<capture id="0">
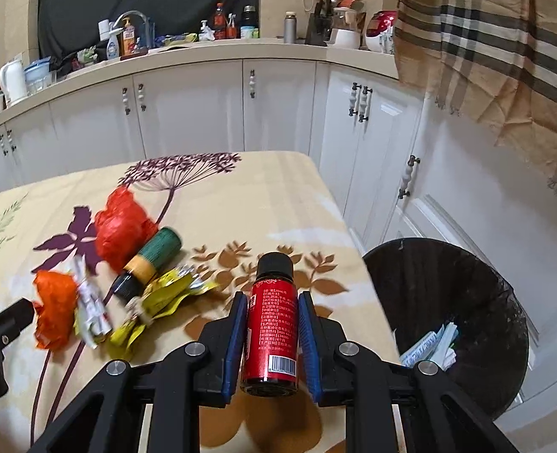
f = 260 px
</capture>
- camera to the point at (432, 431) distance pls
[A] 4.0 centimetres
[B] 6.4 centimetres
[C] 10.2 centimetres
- A
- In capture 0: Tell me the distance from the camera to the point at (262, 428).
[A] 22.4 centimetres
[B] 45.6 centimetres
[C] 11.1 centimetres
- C
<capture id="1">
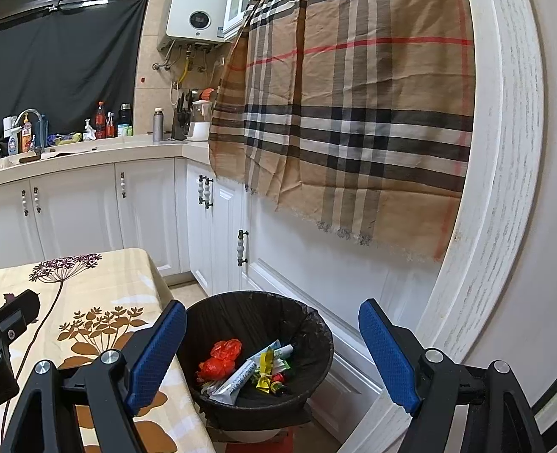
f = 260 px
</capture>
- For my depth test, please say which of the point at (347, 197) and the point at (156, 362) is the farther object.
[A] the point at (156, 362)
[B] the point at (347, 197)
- B
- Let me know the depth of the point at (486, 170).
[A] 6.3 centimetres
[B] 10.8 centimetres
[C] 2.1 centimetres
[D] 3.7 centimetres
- B
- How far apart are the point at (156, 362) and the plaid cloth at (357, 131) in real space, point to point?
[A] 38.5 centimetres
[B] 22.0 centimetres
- A
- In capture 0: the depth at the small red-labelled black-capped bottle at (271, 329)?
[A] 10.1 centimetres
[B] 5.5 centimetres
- A
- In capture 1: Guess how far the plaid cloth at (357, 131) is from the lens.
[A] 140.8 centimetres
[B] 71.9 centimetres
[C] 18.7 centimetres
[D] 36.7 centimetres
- D
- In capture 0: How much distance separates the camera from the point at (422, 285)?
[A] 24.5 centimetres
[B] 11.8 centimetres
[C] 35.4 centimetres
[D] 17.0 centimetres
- C
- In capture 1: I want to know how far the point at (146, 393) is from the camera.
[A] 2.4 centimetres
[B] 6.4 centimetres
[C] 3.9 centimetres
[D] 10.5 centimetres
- B
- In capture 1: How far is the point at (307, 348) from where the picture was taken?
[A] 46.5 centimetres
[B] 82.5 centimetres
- A
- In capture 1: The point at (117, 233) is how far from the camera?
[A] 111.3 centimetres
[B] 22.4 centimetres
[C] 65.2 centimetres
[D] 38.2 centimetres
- A
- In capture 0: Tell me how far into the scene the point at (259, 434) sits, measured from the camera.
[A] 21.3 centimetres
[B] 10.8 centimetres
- B
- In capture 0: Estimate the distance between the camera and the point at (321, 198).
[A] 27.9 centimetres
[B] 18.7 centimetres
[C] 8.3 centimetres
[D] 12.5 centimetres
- A
